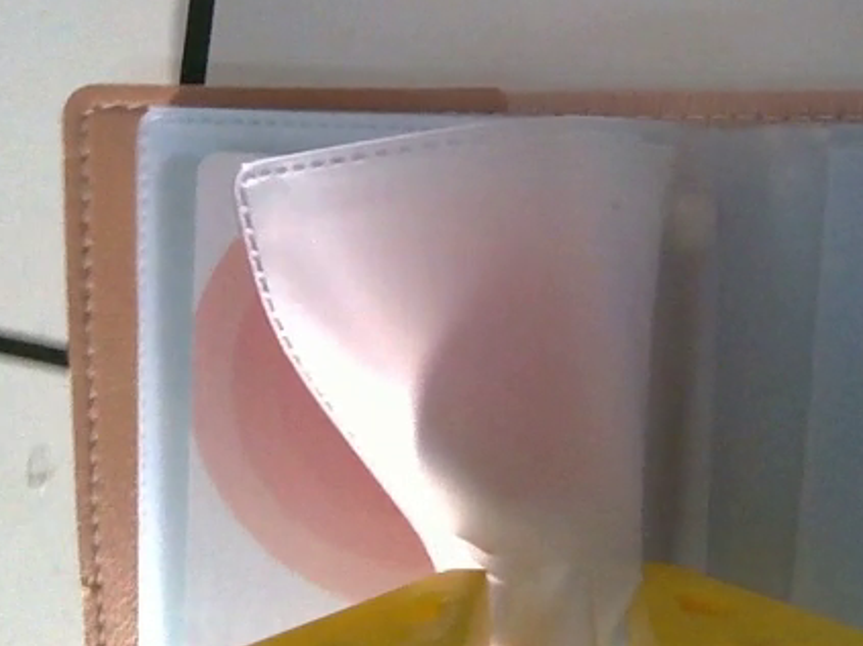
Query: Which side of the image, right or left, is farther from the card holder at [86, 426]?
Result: right
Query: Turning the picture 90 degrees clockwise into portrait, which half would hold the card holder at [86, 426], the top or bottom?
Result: top
